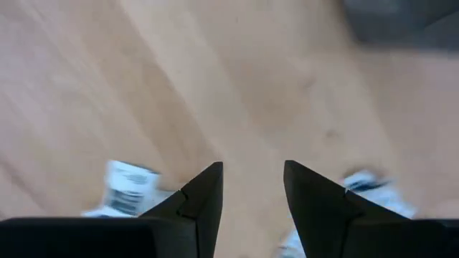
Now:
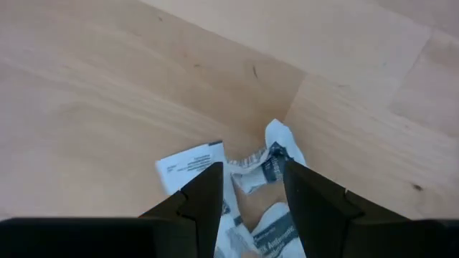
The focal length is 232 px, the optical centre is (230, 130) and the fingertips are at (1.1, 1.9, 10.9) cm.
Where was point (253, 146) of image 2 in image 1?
[175, 185]
